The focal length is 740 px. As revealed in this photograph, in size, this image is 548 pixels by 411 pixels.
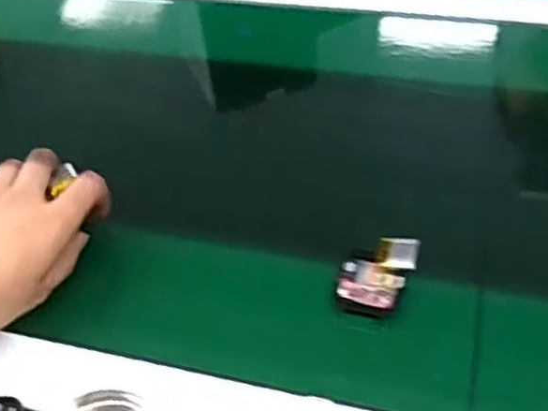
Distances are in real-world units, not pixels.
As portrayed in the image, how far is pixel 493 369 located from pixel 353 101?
53.4 centimetres

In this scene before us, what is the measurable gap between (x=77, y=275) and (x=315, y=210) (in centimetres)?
50.2

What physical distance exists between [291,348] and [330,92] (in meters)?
0.50

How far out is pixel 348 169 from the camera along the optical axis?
0.91 m

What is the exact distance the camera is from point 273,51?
781 mm

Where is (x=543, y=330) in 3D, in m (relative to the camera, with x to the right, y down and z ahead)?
(0.144, 0.066, 0.404)

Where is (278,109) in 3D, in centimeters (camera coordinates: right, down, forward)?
(0.5, -11.1, 84.5)

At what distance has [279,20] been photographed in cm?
76.2

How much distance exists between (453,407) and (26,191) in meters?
0.26

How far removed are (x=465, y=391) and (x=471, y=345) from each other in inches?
1.10

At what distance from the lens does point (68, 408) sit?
0.37 m

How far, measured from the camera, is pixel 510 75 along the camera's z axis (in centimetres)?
91.8

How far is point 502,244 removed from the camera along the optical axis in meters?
1.19

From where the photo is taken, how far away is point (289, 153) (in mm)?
874

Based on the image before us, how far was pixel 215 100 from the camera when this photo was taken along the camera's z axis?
808 mm

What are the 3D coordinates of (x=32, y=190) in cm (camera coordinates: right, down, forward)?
(-14.0, -0.9, 42.2)

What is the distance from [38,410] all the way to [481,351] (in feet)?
0.76

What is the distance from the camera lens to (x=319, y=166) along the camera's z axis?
894mm
